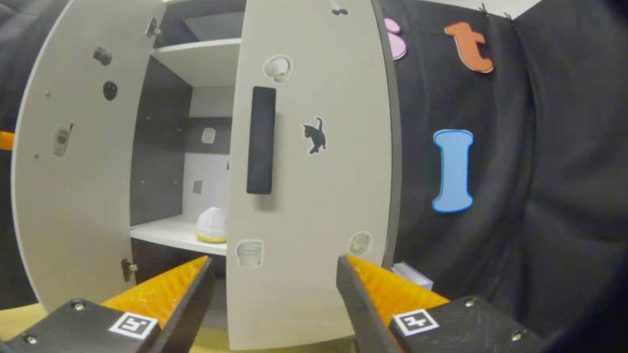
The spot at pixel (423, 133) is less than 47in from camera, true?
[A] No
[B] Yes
[B]

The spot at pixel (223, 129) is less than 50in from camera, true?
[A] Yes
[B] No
[A]

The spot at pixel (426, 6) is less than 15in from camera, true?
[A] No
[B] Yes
[A]

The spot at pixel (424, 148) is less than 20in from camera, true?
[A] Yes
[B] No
[B]

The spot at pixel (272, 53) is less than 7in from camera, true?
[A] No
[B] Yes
[A]

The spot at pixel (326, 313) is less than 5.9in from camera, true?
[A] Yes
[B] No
[B]

